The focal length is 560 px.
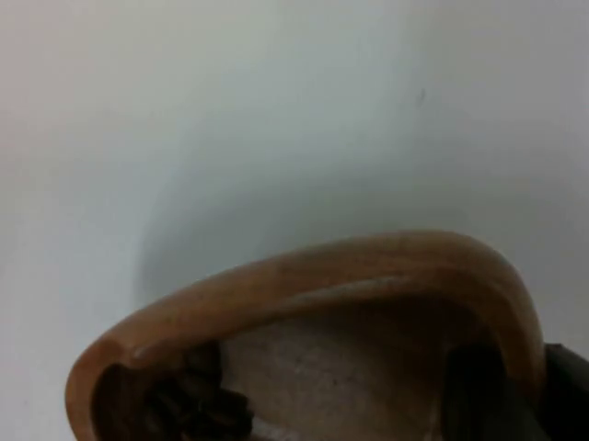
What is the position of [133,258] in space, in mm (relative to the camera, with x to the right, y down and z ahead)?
(-47, 7, 166)

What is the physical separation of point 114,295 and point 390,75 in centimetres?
10.2

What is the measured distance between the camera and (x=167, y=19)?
164 mm

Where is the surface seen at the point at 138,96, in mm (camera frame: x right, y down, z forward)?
(-45, -41, 165)

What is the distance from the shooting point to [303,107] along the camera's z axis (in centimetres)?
16.0

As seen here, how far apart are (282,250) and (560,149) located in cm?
8.0

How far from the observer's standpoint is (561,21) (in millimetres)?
152

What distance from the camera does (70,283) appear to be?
0.168 meters

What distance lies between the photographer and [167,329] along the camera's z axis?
0.108 m

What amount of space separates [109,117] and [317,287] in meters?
0.098

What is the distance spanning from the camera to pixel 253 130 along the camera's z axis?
0.530 ft

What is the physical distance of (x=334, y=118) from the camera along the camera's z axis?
0.521ft

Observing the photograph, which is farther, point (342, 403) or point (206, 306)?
point (342, 403)

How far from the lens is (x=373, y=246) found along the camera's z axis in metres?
0.105

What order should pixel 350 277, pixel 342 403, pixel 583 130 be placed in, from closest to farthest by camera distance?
pixel 350 277 → pixel 342 403 → pixel 583 130

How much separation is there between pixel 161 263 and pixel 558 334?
11.3cm

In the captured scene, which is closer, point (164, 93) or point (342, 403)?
point (342, 403)

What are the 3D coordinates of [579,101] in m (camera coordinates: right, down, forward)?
(0.077, -0.036, 0.152)

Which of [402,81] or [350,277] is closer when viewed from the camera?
[350,277]

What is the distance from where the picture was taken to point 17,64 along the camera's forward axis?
0.555 ft

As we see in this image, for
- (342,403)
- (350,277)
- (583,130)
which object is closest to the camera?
(350,277)

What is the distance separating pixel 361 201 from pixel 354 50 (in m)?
0.043
